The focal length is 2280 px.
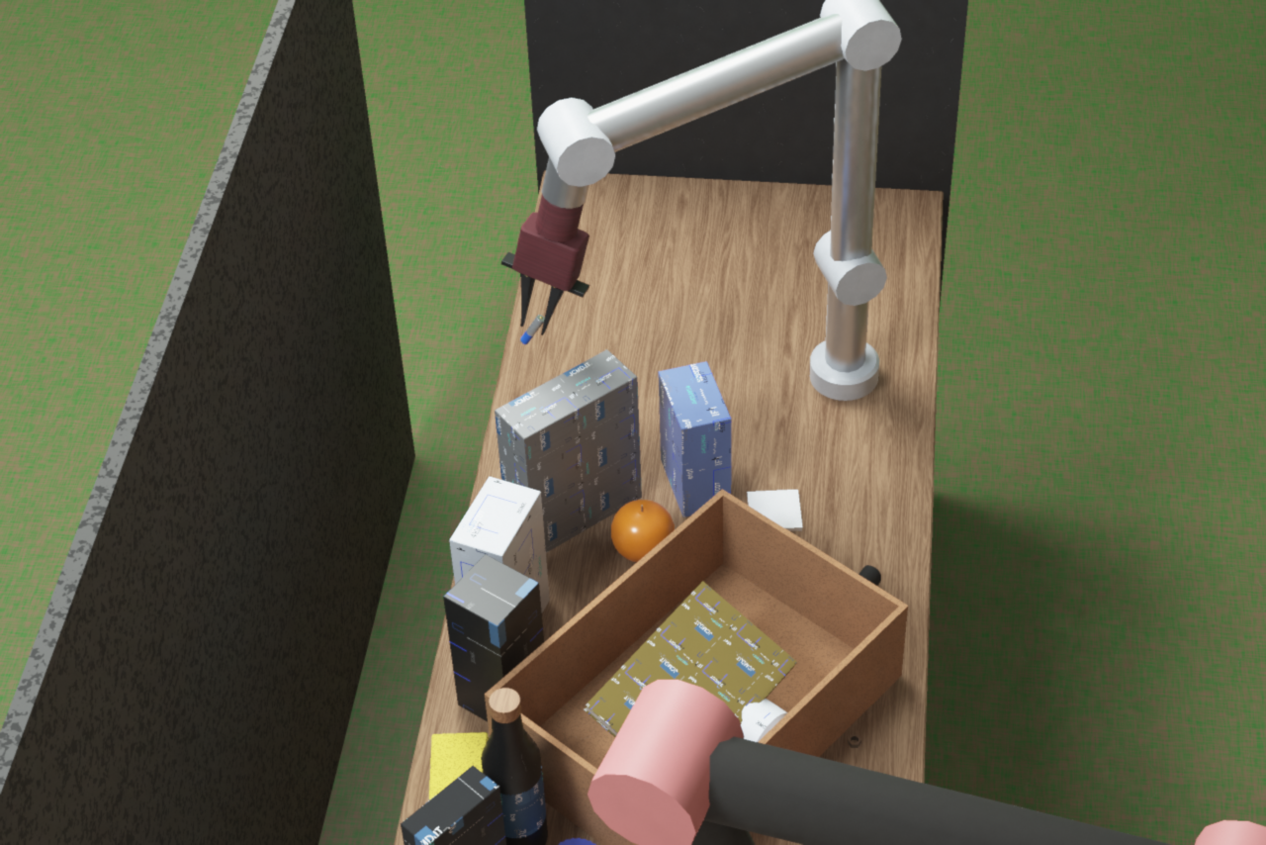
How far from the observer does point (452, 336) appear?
381.8cm

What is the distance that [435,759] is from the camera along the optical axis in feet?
7.923

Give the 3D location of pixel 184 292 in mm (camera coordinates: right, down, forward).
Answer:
(-463, -134, 2358)

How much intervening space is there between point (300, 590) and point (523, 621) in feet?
2.023

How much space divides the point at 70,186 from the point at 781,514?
1.941 metres

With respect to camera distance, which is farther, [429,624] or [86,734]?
[429,624]

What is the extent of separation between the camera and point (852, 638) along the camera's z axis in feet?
8.315

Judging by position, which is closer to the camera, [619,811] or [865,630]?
[619,811]

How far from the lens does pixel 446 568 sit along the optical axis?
3.461m

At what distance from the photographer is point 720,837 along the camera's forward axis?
6.363 feet

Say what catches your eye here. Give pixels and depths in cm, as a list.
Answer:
- bottle (515,771): 226.2 cm
- box (575,445): 257.3 cm

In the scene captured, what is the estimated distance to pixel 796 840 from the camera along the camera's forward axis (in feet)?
6.287

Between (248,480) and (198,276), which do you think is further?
(248,480)

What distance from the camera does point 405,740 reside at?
3.238 metres

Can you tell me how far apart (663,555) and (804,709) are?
262 millimetres

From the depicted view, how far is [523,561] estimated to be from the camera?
2.486 m

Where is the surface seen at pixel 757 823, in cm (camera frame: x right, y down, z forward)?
(10.4, 33.4, 190.4)

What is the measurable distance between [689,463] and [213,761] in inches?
25.03
